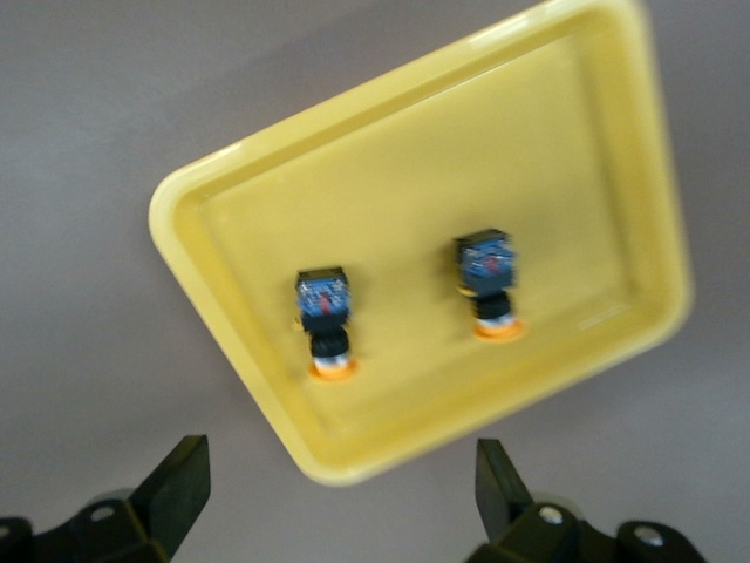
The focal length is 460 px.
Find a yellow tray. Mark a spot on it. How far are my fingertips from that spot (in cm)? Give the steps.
Where the fingertips would meet: pixel (348, 448), depth: about 16.4 cm
Yellow tray: pixel (522, 129), depth: about 31.6 cm
Forward = object depth - fingertip depth = 31.6 - 16.4 = 15.2 cm
Right of the fingertips: about 11.2 cm
Down from the fingertips: about -16.7 cm
Total distance = sqrt(forward^2 + right^2 + down^2) = sqrt(15.2^2 + 11.2^2 + (-16.7)^2) = 25.2 cm
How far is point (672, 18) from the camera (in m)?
0.306
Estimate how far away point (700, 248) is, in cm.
36.8
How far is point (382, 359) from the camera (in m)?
0.359
